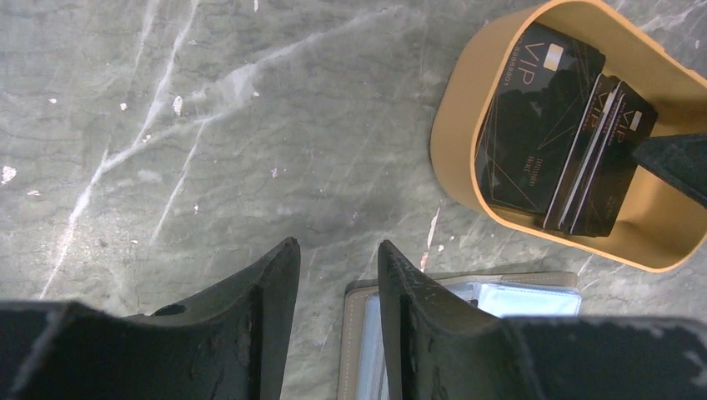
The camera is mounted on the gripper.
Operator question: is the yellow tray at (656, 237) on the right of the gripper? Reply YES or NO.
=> YES
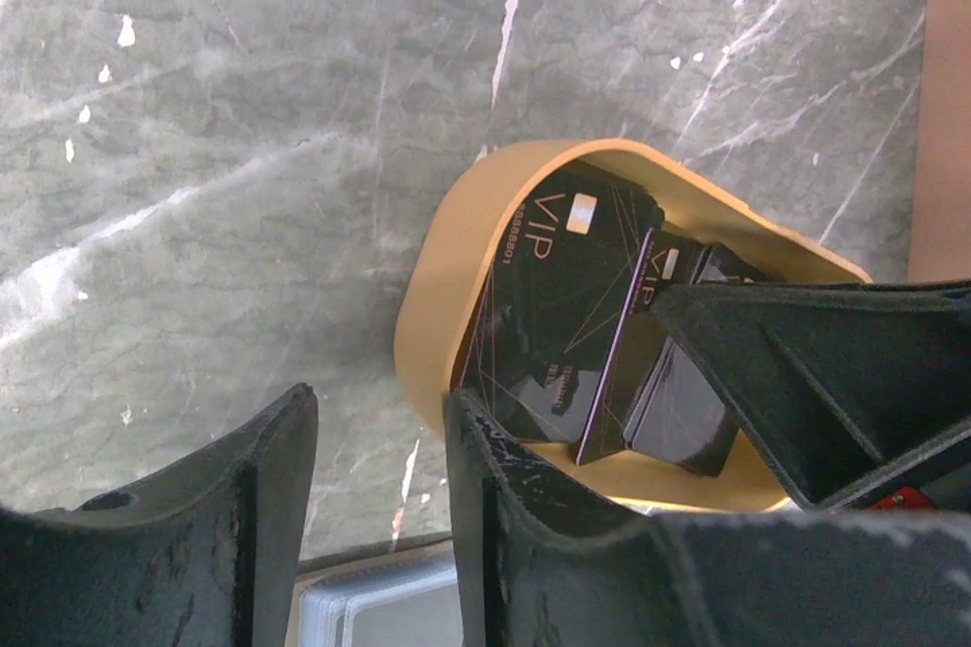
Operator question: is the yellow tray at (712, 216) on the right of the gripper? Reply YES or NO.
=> YES
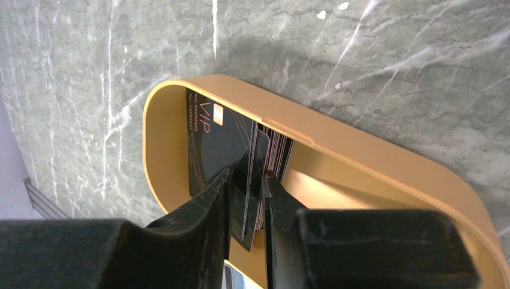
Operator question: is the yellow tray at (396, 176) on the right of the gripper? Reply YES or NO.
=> YES
